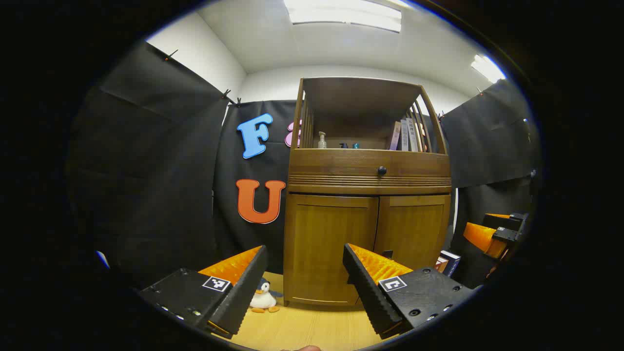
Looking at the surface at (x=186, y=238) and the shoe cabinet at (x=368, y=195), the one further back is the surface at (x=186, y=238).
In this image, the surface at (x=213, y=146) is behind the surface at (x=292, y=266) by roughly 38 centimetres.
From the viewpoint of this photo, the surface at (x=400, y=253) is 37 centimetres away.
